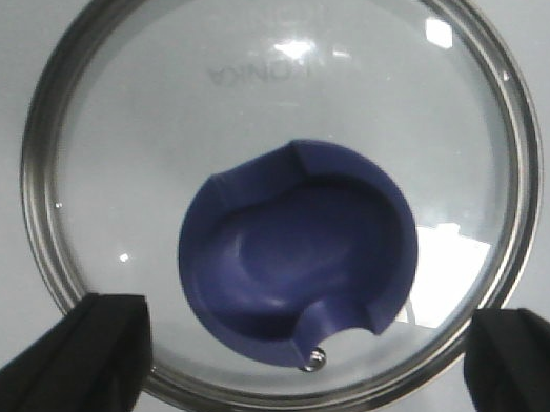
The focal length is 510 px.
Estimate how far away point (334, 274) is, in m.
0.139
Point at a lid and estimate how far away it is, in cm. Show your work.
Location: (170, 85)
Endpoints: (24, 206), (535, 206)
Size in the image = 535 - 24 = 511 px
Actual size ≈ 18.0 cm
Distance = focal length * actual size / size in the image = 510 * 18.0 / 511 = 18.0 cm
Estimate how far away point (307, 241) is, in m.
0.137
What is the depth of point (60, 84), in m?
0.171
